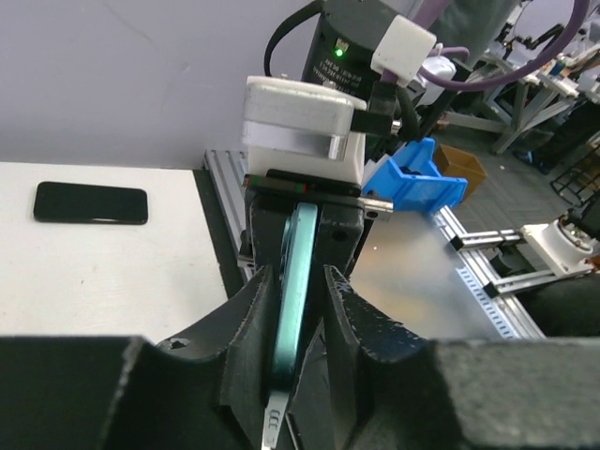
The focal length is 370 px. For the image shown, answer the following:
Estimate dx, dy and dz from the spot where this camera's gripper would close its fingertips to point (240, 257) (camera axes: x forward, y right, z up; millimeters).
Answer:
(121, -44, -2)

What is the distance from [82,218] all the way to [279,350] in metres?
0.510

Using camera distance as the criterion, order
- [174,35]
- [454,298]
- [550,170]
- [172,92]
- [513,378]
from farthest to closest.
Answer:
[550,170] > [454,298] > [172,92] > [174,35] > [513,378]

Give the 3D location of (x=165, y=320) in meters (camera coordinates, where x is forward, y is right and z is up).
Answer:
(0.478, -0.178, -0.116)

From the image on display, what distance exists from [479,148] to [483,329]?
3023 mm

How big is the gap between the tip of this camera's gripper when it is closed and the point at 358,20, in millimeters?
152

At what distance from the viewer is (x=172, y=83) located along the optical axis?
23.82 inches

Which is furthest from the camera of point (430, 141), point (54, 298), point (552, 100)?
point (552, 100)

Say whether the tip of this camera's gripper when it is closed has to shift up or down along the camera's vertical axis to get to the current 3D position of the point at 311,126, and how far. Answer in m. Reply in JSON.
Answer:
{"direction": "up", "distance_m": 0.058}

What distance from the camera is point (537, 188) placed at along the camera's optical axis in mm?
3200

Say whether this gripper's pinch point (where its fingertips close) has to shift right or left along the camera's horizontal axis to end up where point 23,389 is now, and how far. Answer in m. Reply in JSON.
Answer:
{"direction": "left", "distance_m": 0.022}

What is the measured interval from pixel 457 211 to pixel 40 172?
2335 millimetres

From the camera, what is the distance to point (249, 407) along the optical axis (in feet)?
0.299

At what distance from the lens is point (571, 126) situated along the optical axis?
10.963 feet

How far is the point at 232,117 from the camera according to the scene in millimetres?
700

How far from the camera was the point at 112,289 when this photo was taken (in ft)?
1.566

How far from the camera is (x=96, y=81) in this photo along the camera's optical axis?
55.7cm

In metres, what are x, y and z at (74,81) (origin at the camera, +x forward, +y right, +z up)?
(0.546, -0.341, 0.225)

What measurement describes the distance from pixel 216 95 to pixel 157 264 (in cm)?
32.0

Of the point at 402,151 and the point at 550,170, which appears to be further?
the point at 550,170

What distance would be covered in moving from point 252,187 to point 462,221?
2.402 m

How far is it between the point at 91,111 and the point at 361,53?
1.809 feet

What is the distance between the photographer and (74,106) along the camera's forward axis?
1.879 ft

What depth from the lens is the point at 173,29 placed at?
0.540 meters

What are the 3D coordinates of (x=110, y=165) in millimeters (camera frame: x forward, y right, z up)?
(675, -355, 121)

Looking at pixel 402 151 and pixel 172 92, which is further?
pixel 402 151

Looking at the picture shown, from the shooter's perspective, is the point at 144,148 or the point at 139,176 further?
the point at 144,148
